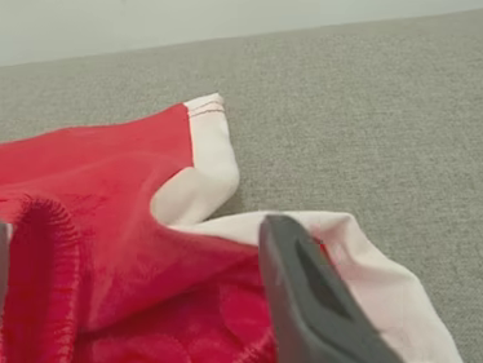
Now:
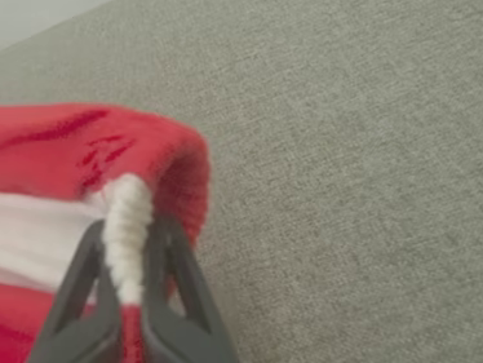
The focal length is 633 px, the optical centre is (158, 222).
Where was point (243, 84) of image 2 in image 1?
[380, 131]
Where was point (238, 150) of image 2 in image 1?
[372, 176]
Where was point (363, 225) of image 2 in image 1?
[463, 249]
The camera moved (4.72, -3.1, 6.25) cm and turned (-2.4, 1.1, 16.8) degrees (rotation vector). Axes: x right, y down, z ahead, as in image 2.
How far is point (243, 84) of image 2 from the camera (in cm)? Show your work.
Same point in image 1: (380, 131)
Lens distortion: small
Without the rotation = (380, 131) rotated by (2.4, -1.1, -16.8) degrees = (329, 46)
Parallax in x = 329 − 243 = 86 px
Pixels from centre = 329 − 158 = 171 px
Depth = (focal length × move right − pixels from centre × move ahead) / parallax = (633 × 4.72 − 171 × 6.25) / 86 = (2987.76 − 1068.75) / 86 = 1919.01 / 86 = 22.3 cm
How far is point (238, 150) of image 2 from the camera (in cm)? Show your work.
Same point in image 1: (372, 176)
Lens distortion: small
Without the rotation = (372, 176) rotated by (2.4, -1.1, -16.8) degrees = (334, 92)
Parallax in x = 334 − 238 = 96 px
Pixels from centre = 334 − 158 = 176 px
Depth = (focal length × move right − pixels from centre × move ahead) / parallax = (633 × 4.72 − 176 × 6.25) / 96 = (2987.76 − 1100) / 96 = 1887.76 / 96 = 19.7 cm
